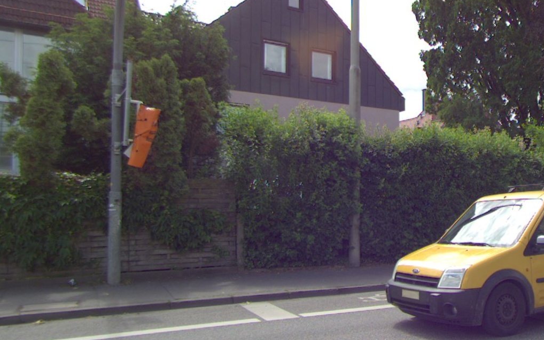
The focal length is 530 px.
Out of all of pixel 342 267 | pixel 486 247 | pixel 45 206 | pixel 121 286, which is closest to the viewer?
pixel 486 247

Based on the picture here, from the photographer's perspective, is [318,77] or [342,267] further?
[318,77]

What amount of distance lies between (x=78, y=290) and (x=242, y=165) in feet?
13.5

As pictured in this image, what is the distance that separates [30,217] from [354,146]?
6.61 m

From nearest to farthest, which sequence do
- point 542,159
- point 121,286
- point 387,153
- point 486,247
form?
point 486,247 < point 121,286 < point 387,153 < point 542,159

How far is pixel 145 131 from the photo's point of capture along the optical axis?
9339 mm

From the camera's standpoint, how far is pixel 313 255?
12224 mm

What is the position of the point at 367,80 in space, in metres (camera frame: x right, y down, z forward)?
(4.56, -4.08, 24.75)

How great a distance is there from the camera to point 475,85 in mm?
30711

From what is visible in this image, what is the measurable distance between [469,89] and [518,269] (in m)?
27.0

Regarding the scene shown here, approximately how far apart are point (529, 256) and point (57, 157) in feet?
36.3

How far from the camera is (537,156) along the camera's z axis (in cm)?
1454

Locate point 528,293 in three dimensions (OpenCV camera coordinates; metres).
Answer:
(3.13, 1.45, 5.97)

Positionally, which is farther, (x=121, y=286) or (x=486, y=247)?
(x=121, y=286)

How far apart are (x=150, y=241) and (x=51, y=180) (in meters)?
2.09

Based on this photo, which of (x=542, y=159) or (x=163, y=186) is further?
(x=542, y=159)

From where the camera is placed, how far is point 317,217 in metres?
11.9

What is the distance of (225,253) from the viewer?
1175 cm

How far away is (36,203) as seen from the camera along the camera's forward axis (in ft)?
34.6

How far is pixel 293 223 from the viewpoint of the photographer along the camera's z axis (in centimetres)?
1185

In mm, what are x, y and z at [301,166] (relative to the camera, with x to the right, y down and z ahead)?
(685, -77, 11890)

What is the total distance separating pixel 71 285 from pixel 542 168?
12.2m

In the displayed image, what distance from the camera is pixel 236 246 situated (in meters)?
11.7
